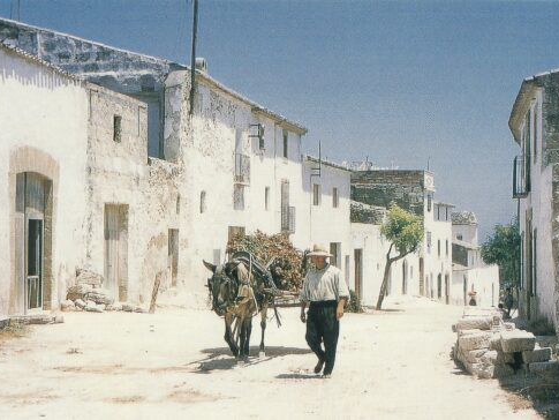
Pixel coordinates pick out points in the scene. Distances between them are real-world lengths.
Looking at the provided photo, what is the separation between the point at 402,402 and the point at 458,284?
49.8m

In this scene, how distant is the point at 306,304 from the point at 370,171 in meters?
37.5

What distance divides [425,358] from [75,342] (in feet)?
17.1

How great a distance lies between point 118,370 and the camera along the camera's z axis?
32.1 feet

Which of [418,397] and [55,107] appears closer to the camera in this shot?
[418,397]

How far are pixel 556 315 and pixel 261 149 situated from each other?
61.3 feet

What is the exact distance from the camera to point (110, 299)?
1698 centimetres

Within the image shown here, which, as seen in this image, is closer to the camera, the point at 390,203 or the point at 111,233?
the point at 111,233

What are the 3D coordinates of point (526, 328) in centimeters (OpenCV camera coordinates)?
(517, 248, 1704)

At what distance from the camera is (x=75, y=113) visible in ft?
55.3

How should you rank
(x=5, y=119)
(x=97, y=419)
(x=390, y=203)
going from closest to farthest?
1. (x=97, y=419)
2. (x=5, y=119)
3. (x=390, y=203)

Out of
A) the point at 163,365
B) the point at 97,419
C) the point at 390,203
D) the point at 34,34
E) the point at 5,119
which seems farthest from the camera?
the point at 390,203

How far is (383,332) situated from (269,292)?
5.06 m

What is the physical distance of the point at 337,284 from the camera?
30.9ft

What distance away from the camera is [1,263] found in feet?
44.9

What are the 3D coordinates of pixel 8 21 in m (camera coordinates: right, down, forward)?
(-7.48, -5.21, 21.87)

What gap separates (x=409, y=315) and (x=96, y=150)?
12.3m

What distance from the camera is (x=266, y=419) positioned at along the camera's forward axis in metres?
7.05

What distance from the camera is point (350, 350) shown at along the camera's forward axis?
12172 mm

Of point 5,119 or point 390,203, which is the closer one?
point 5,119

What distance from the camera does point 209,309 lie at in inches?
864

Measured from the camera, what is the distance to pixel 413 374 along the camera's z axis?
9691 mm

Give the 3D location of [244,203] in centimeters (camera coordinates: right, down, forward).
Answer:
(-122, -22, 2830)
